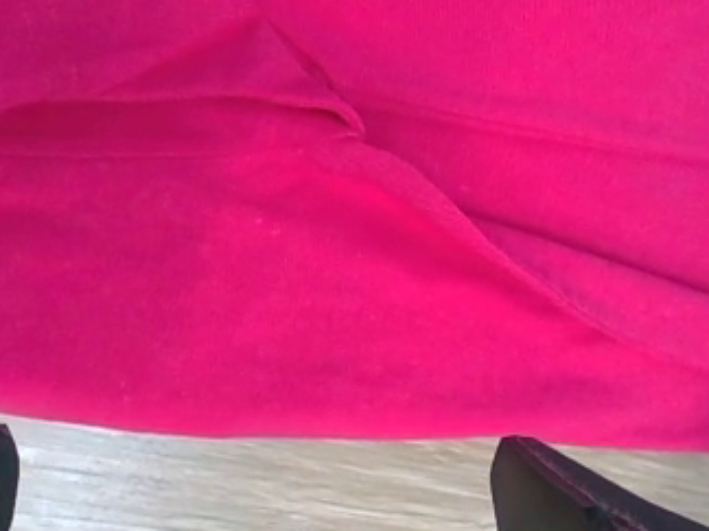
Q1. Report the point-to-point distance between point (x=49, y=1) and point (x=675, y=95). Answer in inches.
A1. 10.2 in.

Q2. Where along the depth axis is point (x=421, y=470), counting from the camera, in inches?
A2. 13.3 in.

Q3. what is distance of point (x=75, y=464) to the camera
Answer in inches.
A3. 9.9 in.

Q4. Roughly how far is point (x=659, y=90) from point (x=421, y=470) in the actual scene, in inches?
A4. 7.1 in.

